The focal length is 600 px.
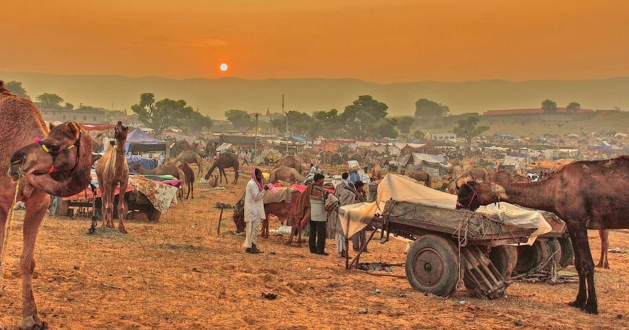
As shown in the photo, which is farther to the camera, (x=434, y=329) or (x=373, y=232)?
(x=373, y=232)

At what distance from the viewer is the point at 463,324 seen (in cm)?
879

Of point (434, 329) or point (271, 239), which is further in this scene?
point (271, 239)

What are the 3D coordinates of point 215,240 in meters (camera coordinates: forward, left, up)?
(15.74, 2.60, -1.99)

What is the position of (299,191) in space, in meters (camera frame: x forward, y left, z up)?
(16.70, 0.41, -0.73)

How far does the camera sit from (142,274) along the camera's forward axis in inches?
415

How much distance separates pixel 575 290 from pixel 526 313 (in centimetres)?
301

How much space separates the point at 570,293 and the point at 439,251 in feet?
11.0

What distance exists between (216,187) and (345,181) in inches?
812

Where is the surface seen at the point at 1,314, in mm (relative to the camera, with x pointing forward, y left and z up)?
(7280, 3851, -1833)

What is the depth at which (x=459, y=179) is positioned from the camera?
1166 inches

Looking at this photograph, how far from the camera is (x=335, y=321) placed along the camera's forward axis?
855 centimetres

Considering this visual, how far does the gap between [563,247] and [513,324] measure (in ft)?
18.4

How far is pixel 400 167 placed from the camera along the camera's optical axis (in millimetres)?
52738

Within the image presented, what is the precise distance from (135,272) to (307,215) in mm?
5880

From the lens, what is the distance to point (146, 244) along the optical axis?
1400 centimetres

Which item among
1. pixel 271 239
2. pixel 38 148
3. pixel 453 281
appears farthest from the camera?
pixel 271 239

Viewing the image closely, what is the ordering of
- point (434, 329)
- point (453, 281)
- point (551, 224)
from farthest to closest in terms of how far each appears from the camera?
1. point (551, 224)
2. point (453, 281)
3. point (434, 329)

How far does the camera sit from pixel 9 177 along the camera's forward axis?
6.31 m

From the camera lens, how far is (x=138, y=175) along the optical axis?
20413 millimetres

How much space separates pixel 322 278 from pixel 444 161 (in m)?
46.7

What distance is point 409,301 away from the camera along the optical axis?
32.7 ft

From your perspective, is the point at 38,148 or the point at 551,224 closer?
the point at 38,148
